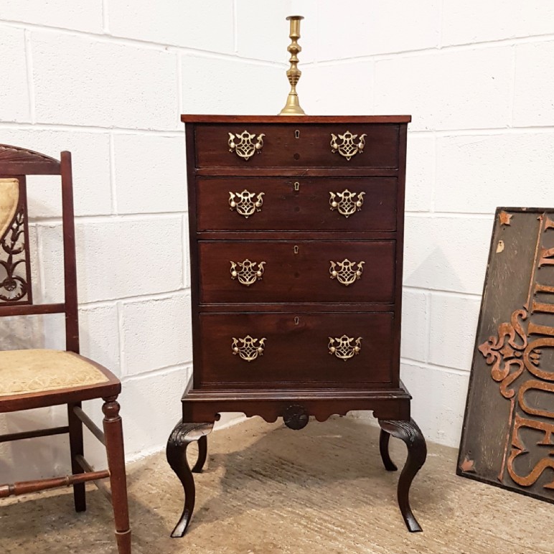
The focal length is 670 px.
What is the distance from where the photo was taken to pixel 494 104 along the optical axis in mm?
2203

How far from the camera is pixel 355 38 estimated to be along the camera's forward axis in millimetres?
2520

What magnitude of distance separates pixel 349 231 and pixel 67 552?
113cm

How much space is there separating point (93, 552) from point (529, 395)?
138 cm

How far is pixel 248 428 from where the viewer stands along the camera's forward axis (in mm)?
2602

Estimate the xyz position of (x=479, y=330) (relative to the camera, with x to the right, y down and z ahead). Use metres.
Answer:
(0.69, 0.18, 2.24)

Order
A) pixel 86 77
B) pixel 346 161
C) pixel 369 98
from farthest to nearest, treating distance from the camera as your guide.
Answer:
pixel 369 98 → pixel 86 77 → pixel 346 161

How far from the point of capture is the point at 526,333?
2.13 meters

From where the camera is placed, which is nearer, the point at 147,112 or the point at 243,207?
the point at 243,207

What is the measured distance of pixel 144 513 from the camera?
76.6 inches

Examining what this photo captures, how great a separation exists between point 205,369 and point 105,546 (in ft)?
1.77

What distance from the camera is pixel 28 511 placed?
1.97 metres

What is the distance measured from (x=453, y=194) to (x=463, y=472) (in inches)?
37.3

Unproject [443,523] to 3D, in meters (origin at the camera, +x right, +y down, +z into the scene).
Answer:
(0.48, 0.70, 1.87)

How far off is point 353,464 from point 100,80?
4.96 feet

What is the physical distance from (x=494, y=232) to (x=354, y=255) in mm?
688

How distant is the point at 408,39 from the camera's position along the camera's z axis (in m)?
2.38

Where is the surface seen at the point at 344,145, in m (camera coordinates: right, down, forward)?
(0.18, -0.34, 1.74)

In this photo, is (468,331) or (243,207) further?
(468,331)

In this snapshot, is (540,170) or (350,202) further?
(540,170)

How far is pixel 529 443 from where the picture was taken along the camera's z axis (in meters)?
2.06

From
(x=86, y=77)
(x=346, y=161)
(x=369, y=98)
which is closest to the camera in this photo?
(x=346, y=161)

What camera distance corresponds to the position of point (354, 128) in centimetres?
174
